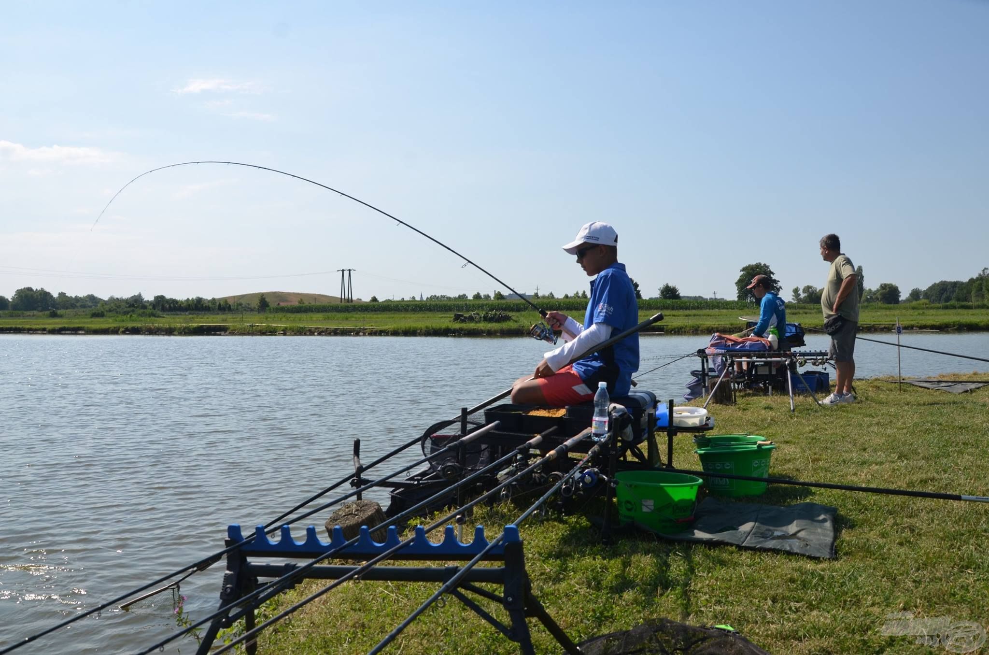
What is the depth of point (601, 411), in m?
4.594
